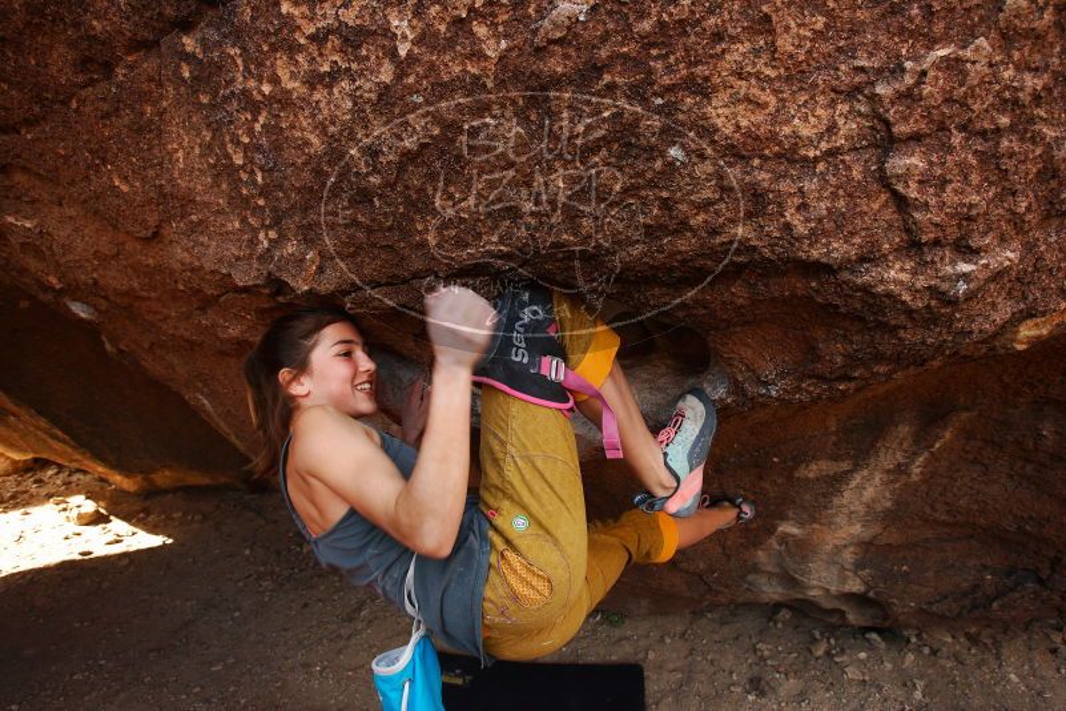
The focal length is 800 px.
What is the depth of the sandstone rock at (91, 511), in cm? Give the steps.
Edge pixels: (69, 517), (108, 517)
Actual size ≈ 18.8 cm
Size in the image = 108 - 69 = 39 px
Distance from the camera = focal length · actual size / size in the image = 800 · 18.8 / 39 = 385.6 cm
